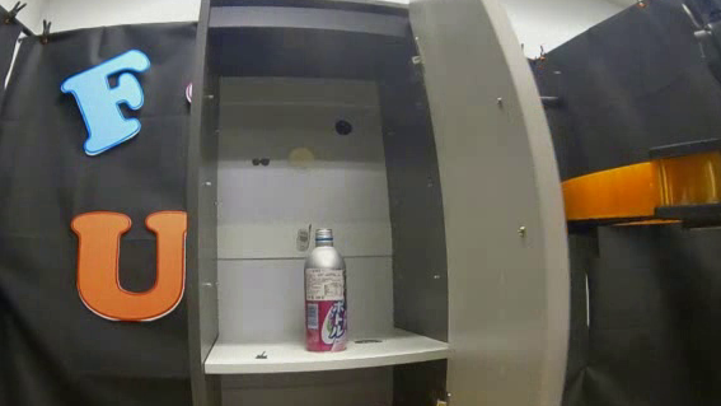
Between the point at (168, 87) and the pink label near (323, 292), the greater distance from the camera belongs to the point at (168, 87).
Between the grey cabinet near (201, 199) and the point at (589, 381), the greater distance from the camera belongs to the point at (589, 381).
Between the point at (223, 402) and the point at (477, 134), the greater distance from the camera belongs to the point at (223, 402).
